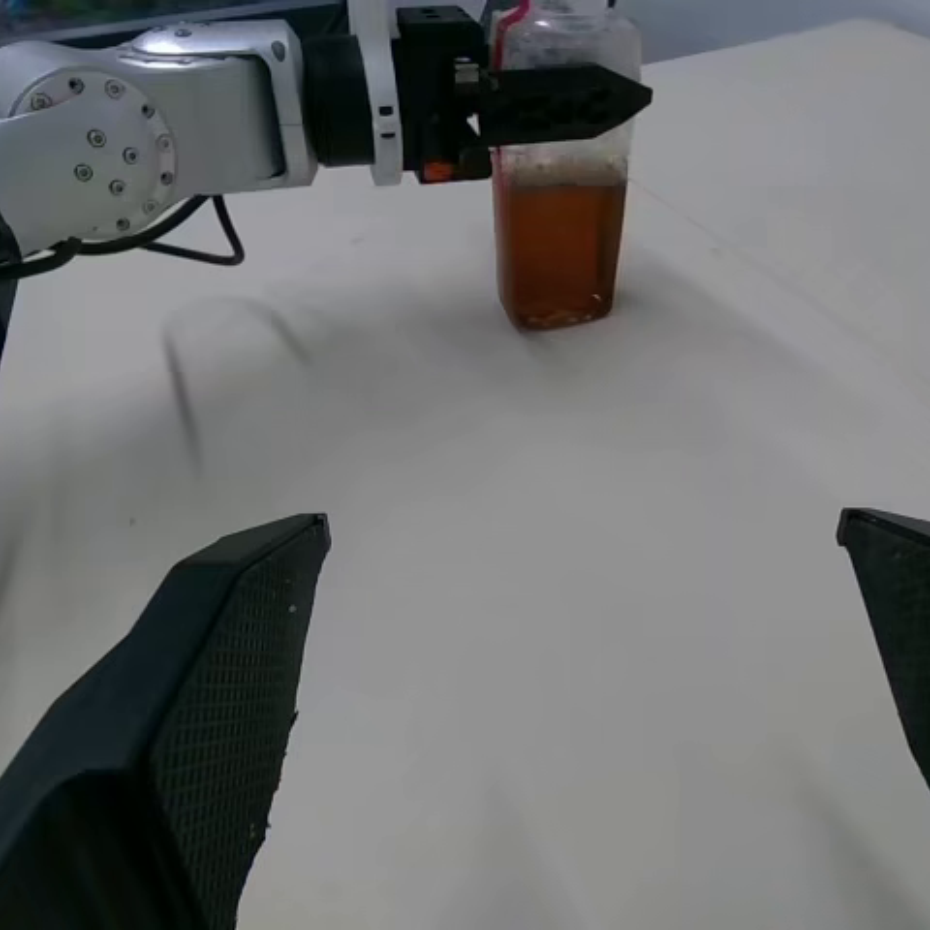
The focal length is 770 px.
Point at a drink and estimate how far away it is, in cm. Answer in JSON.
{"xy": [560, 231], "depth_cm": 35.0}
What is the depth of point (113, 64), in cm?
26.1
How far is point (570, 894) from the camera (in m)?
0.182
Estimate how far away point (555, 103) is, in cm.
30.4
